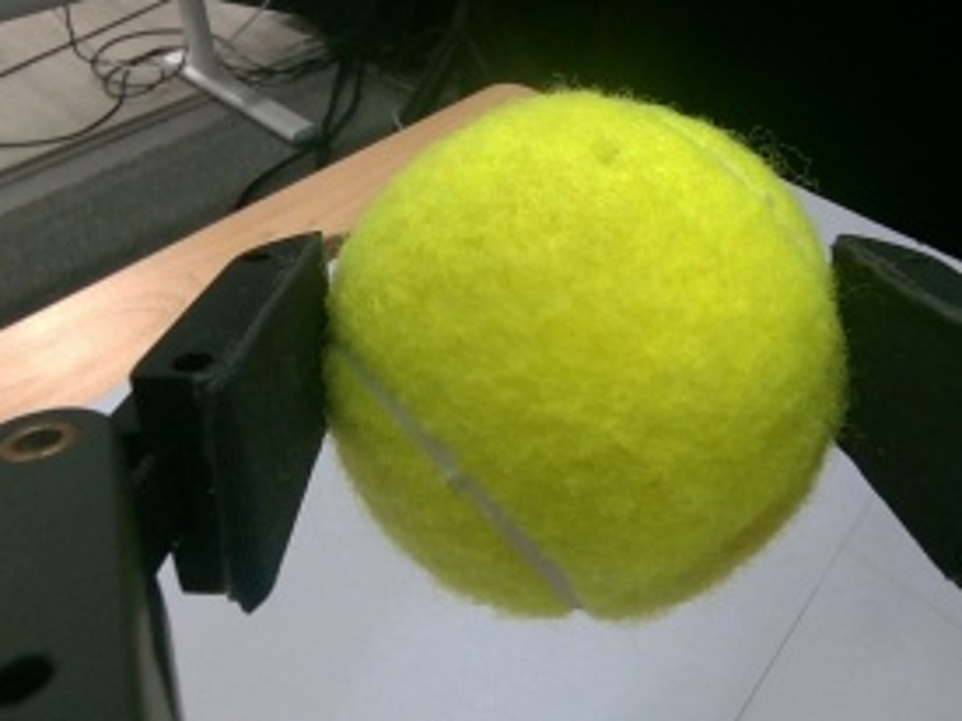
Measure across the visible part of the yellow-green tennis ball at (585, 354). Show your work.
Real size ≈ 5.4 cm
Edges: (585, 92), (585, 610)
Apparent size = 610 − 92 = 518 px
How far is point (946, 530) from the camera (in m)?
0.084
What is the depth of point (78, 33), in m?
2.040
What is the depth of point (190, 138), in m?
1.743
